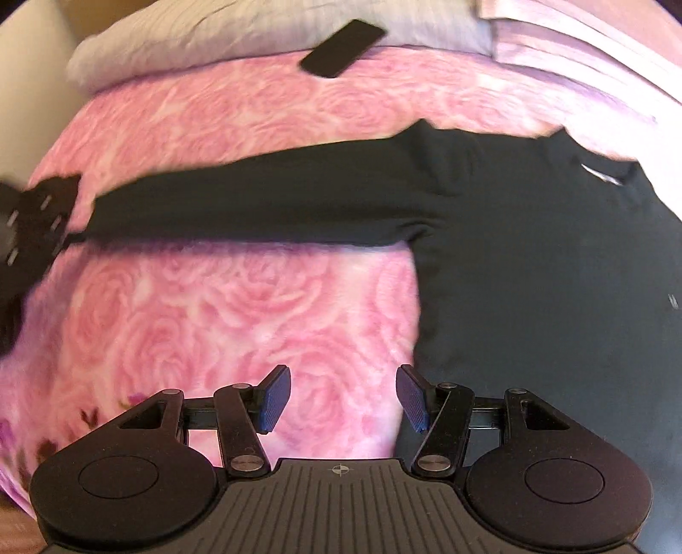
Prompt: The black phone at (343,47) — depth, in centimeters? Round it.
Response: 35 centimeters

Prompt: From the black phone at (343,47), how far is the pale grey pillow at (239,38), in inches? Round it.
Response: 8 inches

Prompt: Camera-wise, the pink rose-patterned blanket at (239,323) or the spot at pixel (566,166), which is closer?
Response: The pink rose-patterned blanket at (239,323)

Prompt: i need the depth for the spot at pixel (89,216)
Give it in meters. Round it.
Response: 0.28 meters

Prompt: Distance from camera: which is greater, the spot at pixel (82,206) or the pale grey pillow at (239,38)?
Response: The pale grey pillow at (239,38)

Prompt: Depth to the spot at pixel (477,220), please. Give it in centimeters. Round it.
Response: 23 centimeters

